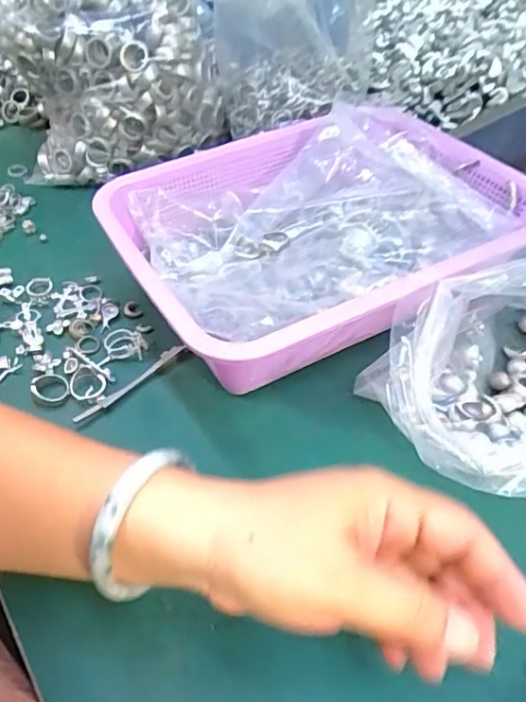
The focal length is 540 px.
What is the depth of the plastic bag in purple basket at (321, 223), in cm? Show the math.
Edges: (159, 278), (439, 163)
Actual size ~ 24.5 cm
Apparent size = sqrt((439 - 159)**2 + (278 - 163)**2) = 303 px
Depth = focal length * actual size / apparent size = 540 * 24.5 / 303 = 43.7 cm
